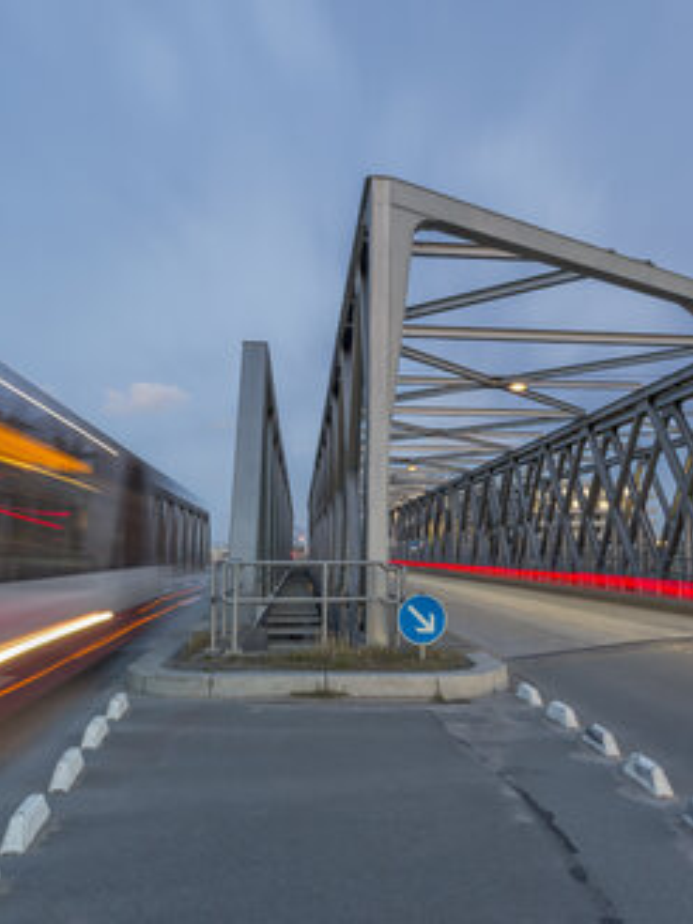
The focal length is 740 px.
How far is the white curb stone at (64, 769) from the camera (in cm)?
522.1
